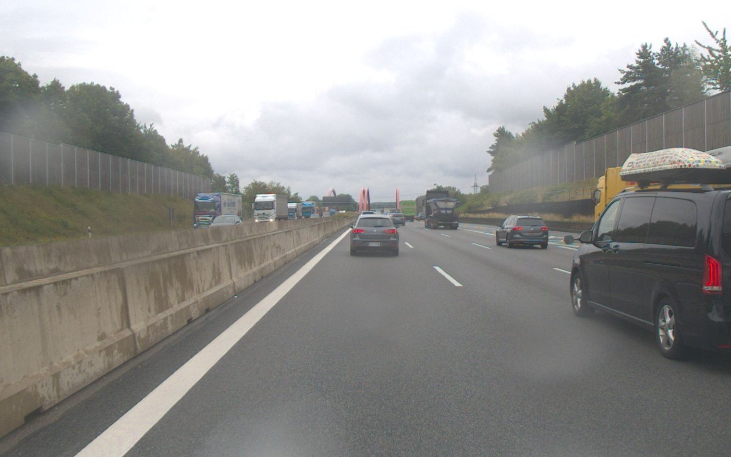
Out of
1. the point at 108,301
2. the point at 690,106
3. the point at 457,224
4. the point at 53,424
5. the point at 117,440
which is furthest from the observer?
the point at 457,224

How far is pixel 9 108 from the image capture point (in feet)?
247

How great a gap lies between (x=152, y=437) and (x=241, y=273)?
31.5 feet

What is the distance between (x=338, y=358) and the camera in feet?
26.9

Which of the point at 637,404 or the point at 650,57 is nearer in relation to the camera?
the point at 637,404

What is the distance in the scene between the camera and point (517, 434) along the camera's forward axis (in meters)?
5.49

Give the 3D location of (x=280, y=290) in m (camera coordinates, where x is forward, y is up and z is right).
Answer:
(15.08, -1.15, -1.63)

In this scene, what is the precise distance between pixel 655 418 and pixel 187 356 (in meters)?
4.65

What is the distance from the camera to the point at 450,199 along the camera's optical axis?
73.3 meters

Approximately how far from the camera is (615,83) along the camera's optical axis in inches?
3105

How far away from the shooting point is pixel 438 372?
754 centimetres

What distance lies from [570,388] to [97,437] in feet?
13.0

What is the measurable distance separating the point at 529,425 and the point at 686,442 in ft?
3.54

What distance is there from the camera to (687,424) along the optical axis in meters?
5.69

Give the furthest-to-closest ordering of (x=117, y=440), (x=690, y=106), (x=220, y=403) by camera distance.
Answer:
(x=690, y=106)
(x=220, y=403)
(x=117, y=440)

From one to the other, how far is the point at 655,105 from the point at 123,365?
74.1 m

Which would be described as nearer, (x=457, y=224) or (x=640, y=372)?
(x=640, y=372)

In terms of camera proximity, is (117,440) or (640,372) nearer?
(117,440)

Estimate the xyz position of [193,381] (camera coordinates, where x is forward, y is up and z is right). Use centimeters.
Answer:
(711, -132, -156)

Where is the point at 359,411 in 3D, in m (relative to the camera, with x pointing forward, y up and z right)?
(6.08, -1.36, -0.05)

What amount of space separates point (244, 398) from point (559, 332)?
16.6 ft

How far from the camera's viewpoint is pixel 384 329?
33.2 ft

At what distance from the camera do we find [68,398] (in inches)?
246
